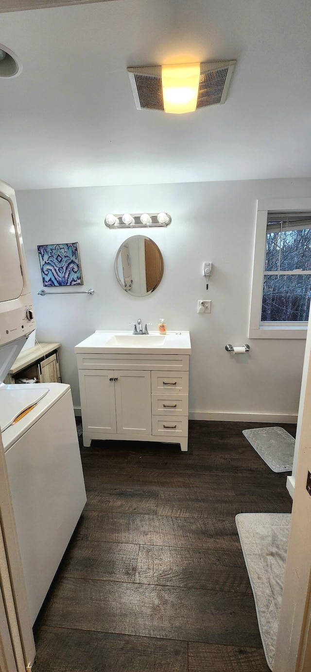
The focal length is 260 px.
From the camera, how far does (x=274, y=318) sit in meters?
2.58

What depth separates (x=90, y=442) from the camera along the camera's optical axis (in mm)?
2363

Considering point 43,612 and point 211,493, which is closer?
point 43,612

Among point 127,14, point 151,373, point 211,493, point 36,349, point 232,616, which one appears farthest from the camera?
point 36,349

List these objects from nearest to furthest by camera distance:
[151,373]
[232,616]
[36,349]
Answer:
1. [232,616]
2. [151,373]
3. [36,349]

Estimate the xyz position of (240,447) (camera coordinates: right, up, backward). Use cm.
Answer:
(76, -99, -231)

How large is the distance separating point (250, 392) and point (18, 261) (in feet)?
7.73

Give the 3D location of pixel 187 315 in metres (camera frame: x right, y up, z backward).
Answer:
(0.31, 0.20, -2.58)

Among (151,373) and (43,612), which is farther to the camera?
(151,373)

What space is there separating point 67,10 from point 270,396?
2.83 m

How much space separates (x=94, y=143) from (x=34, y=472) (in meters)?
1.83

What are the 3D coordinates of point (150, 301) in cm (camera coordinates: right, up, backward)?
(-5, 34, -258)

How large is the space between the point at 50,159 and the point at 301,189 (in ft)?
6.66

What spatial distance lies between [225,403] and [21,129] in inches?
106

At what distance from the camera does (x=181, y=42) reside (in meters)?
0.92

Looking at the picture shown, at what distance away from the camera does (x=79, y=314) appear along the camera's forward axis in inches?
106

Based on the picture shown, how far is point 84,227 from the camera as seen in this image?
2.49 meters

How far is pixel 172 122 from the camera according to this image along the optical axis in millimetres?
1379

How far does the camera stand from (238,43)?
915 mm

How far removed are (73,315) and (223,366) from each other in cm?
162

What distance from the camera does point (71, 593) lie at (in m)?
1.25

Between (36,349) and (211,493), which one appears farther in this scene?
(36,349)

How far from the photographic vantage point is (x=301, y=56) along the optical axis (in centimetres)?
98
